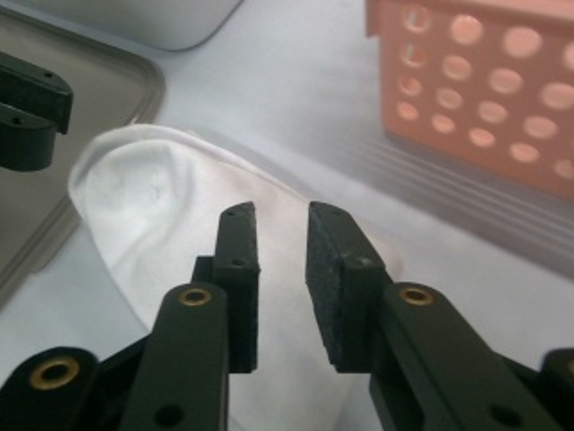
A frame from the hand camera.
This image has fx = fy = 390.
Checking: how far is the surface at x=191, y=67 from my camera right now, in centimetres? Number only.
23.4
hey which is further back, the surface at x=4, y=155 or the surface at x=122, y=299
surface at x=122, y=299
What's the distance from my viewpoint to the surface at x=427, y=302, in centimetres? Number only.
6.9
